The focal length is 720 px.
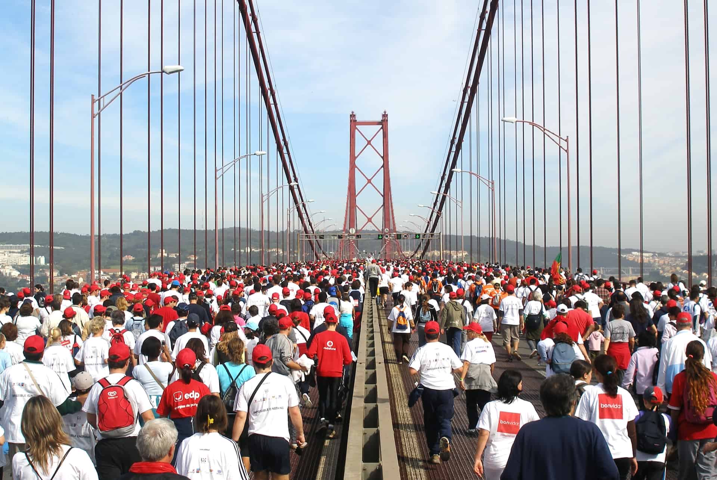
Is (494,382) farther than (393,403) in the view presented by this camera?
No

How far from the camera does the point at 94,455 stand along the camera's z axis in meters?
5.07

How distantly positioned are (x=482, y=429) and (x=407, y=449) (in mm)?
2633

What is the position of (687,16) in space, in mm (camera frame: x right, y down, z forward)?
(10000, -6780, 21781)

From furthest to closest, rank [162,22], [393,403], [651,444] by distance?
1. [162,22]
2. [393,403]
3. [651,444]

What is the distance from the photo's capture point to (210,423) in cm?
395

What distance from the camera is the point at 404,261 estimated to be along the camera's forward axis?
61.1m

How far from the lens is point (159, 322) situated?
7.07 meters

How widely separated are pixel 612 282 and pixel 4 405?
1161cm

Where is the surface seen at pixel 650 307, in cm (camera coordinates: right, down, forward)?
(466, 107, 1142)

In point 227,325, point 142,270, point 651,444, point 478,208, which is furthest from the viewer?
point 142,270

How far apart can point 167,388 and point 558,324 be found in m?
4.75

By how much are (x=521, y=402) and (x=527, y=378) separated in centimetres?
619

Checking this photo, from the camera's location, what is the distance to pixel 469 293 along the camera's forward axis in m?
17.0

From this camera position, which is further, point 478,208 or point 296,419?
point 478,208

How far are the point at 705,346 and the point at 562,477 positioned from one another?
12.6 ft

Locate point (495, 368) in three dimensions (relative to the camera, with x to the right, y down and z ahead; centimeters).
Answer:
(216, 202, 1126)

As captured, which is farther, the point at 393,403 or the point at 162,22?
the point at 162,22

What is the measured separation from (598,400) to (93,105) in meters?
18.3

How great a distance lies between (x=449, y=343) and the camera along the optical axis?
10977mm

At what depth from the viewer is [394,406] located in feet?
29.0

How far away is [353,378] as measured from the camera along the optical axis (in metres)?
10.6

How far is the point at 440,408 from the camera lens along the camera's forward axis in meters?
6.54
